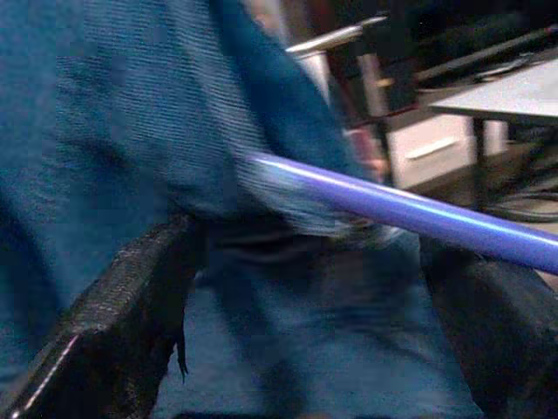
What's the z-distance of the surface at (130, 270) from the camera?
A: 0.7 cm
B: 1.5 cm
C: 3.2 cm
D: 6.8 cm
D
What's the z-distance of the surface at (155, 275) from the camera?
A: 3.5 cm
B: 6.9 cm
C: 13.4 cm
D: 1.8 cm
B
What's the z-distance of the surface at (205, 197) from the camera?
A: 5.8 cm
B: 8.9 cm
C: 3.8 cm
B
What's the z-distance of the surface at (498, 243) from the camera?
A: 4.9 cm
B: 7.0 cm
B
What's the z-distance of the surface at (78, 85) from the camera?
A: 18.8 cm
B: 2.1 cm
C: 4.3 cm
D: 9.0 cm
D
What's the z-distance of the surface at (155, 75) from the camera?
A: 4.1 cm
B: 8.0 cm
B
